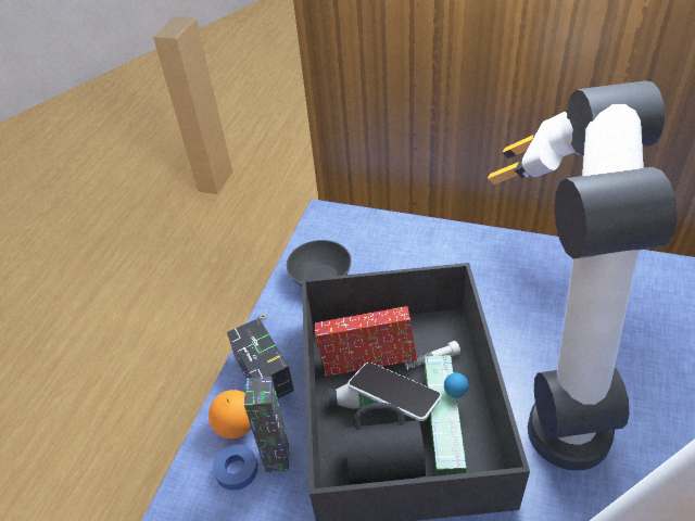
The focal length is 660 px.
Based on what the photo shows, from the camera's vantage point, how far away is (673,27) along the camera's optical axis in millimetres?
1085

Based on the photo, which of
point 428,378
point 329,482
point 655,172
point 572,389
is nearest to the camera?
point 655,172

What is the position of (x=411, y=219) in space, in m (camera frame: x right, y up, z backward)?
(0.139, 0.089, -1.445)

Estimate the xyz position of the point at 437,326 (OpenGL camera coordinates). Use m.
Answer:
(0.167, -0.122, -1.228)

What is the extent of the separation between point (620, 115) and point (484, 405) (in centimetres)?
50.3

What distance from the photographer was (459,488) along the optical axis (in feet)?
3.000

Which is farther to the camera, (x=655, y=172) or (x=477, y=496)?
(x=477, y=496)

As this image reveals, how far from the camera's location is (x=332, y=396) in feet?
3.588

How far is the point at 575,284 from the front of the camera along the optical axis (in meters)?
0.848

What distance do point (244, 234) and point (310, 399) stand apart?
5.342ft

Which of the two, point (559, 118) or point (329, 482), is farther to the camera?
point (559, 118)

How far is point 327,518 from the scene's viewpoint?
94.8 cm

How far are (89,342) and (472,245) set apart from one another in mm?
1450

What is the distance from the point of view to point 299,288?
4.341ft

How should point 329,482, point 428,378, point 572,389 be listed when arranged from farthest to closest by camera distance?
point 428,378 → point 329,482 → point 572,389

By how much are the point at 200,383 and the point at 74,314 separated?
23.18 inches

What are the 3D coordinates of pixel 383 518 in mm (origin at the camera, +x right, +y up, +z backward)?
(53, -376, -963)

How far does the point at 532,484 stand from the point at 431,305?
0.370 meters

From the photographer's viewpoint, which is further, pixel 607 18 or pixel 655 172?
pixel 607 18

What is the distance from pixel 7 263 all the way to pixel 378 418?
1.991 m

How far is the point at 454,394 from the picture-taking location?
1053 mm

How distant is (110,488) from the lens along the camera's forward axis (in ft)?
6.068

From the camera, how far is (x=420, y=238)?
140.2cm
